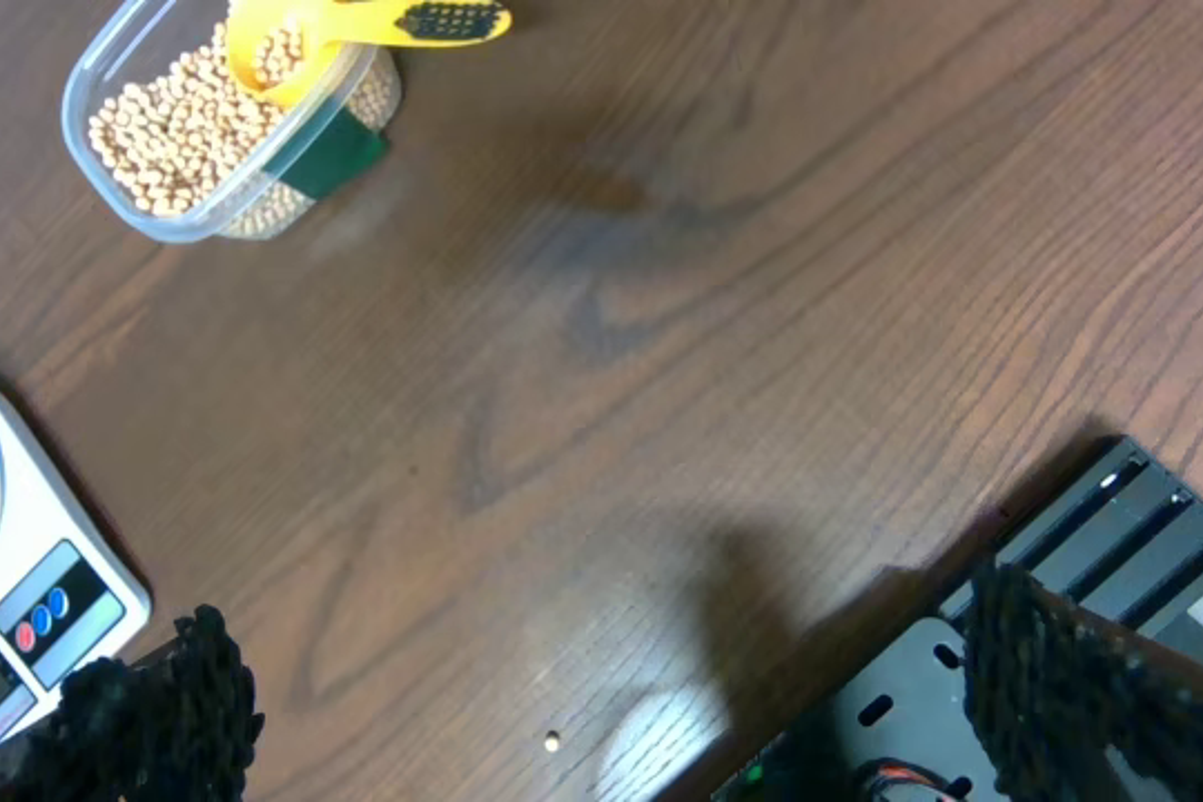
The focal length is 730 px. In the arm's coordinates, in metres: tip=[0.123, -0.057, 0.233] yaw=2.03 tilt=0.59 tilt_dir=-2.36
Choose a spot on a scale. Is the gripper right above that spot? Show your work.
Scale: at (10, 600)
Going straight down, the gripper lands at: (690, 541)
Offset right in the picture ~ -0.363 m
Offset up in the picture ~ -0.039 m
Picture right, in the arm's axes = (cos(yaw), sin(yaw)) = (cos(2.03), sin(2.03)) = (-0.443, 0.896)
Picture up, in the arm's axes = (-sin(yaw), cos(yaw)) = (-0.896, -0.443)
Move = offset right * picture right + offset up * picture up = -0.363 * (-0.443, 0.896) + (-0.039) * (-0.896, -0.443) = (0.196, -0.308) m
New position = tip + move = (0.123, -0.057) + (0.196, -0.308) = (0.319, -0.365) m
Distance to move = sqrt(0.196**2 + (-0.308)**2) = 0.365 m
Lined up (within 0.02 m)? 0.365 >= 0.02, so no
